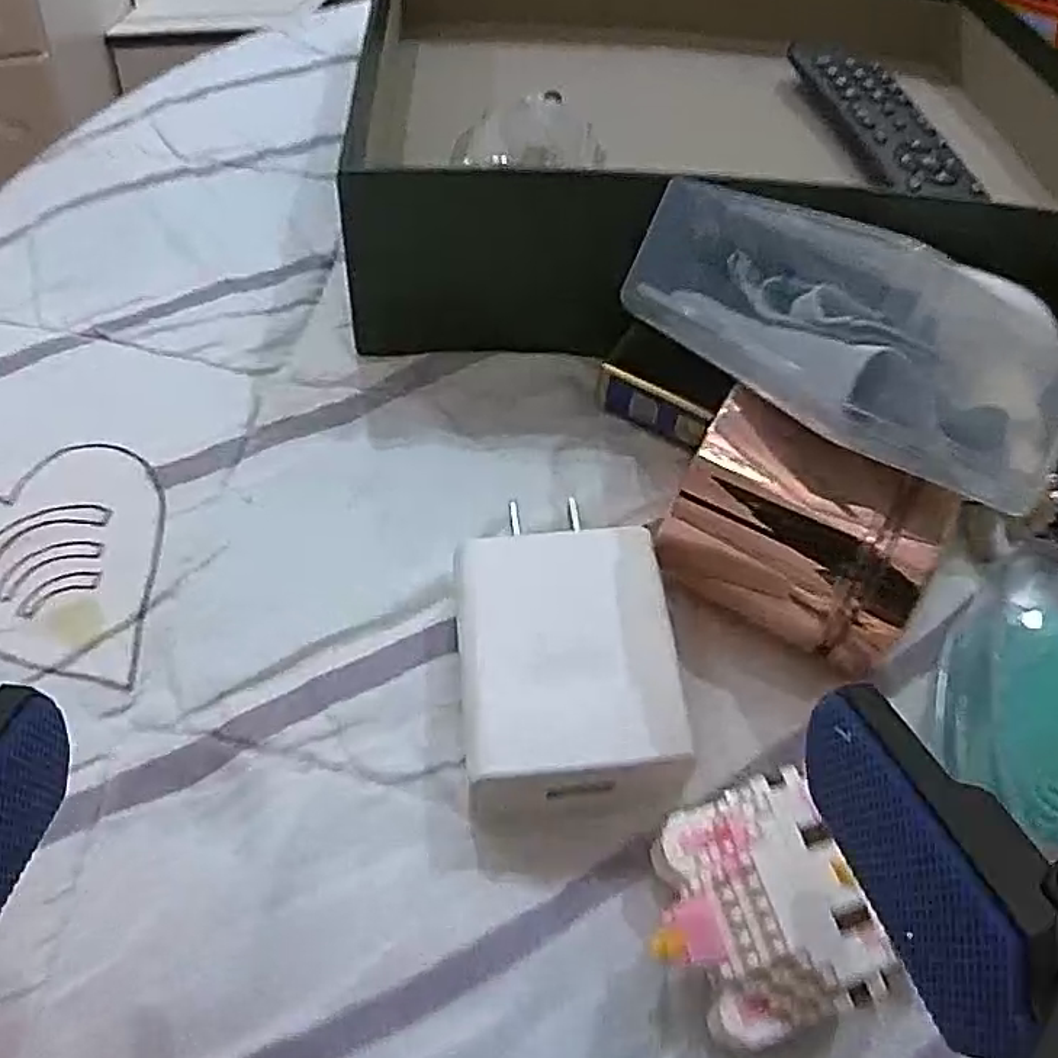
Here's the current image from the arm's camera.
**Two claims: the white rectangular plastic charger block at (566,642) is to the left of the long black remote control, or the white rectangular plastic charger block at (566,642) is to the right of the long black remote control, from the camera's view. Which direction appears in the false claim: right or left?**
right

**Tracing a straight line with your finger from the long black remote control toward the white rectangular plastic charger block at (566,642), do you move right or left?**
left

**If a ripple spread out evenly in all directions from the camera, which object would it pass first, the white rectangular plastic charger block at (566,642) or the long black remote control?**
the white rectangular plastic charger block

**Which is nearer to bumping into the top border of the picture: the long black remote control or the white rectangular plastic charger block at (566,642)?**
the long black remote control

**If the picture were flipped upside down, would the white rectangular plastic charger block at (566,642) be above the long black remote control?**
yes

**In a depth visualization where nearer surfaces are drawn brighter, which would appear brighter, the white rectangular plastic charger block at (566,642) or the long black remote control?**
the white rectangular plastic charger block

